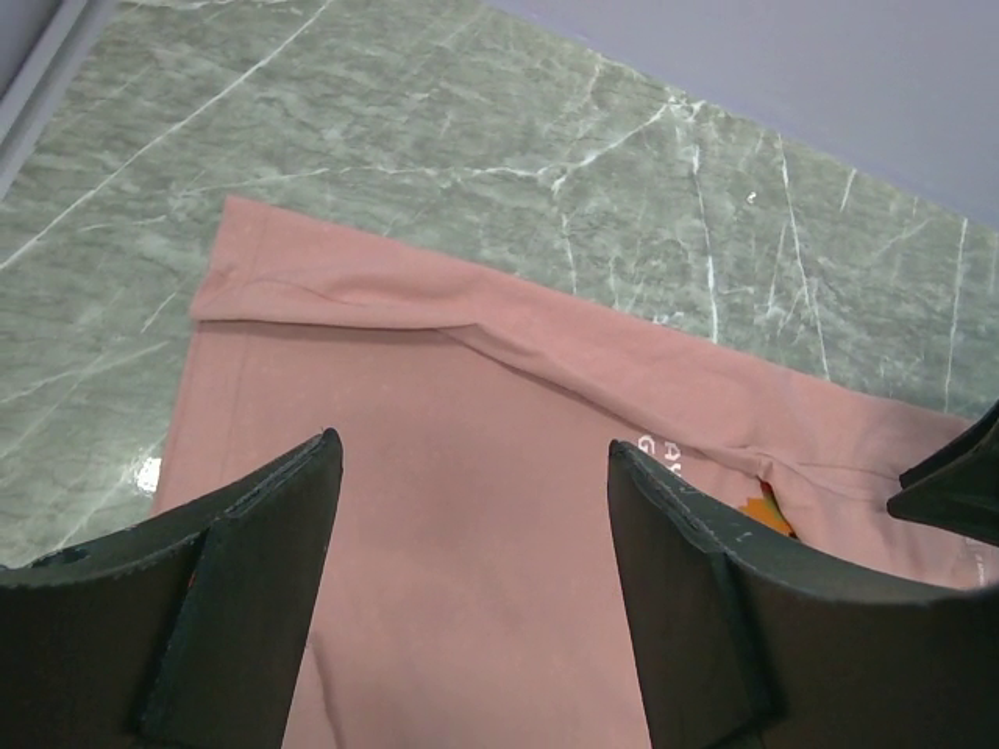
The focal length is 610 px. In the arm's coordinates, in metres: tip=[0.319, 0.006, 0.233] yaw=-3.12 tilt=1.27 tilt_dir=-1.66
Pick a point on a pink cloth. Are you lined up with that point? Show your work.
Pink cloth: at (476, 389)
Spot straight below the gripper: (358, 543)
Offset right in the image: about 0.065 m
Offset up in the image: about 0.100 m
Image right, in the arm's axes = (cos(yaw), sin(yaw)) = (cos(-3.12), sin(-3.12)) = (-1.000, -0.022)
Image up, in the arm's axes = (-sin(yaw), cos(yaw)) = (0.022, -1.000)
Move = offset right * image right + offset up * image up = 0.065 * (-1.000, -0.022) + 0.100 * (0.022, -1.000) = (-0.063, -0.101) m
Target = tip + move = (0.319, 0.006) + (-0.063, -0.101) = (0.256, -0.095) m
Length of the move = sqrt((-0.063)^2 + (-0.101)^2) = 0.119 m
Lined up (within 0.02 m)? 0.119 >= 0.02, so no
